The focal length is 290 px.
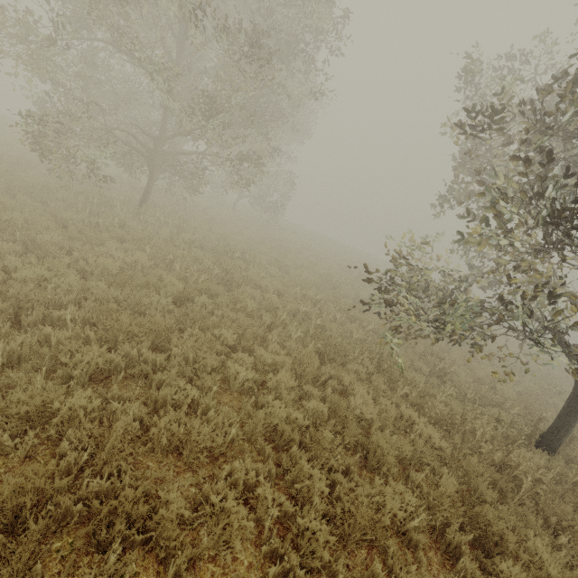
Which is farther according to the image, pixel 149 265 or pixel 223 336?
pixel 149 265

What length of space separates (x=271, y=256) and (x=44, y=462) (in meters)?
13.7

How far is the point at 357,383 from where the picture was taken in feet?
23.0

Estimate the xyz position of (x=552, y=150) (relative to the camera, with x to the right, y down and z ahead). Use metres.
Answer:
(3.55, -1.87, 3.90)

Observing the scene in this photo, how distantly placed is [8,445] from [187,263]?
6.47 meters

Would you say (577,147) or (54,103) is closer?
(577,147)

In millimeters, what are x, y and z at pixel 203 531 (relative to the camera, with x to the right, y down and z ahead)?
(-959, 2724, 3246)

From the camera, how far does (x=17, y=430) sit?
3420 mm

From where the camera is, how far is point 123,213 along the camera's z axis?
1100cm

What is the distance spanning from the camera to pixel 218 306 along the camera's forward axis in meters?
7.84

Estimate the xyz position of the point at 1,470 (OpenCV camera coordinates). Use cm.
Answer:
(-301, 189, 302)

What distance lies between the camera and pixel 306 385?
6152mm

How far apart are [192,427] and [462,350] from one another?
41.3 ft

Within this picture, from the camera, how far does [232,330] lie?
6578mm

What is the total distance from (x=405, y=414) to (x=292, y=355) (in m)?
2.83

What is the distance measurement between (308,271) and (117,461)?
13.5m

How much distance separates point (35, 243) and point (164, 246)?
390 centimetres

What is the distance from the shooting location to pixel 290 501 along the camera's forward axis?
13.0 ft

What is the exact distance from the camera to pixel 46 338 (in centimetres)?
466

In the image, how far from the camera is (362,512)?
138 inches

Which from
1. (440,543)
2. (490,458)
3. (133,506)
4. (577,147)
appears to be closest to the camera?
(133,506)

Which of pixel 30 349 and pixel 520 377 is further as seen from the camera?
pixel 520 377

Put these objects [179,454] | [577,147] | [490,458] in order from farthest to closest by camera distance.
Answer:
1. [490,458]
2. [577,147]
3. [179,454]
